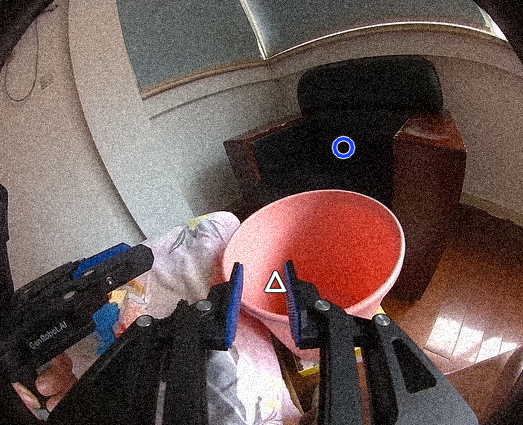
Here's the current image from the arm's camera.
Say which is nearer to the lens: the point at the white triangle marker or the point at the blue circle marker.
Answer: point at the white triangle marker
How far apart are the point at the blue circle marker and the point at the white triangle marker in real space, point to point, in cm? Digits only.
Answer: 79.3
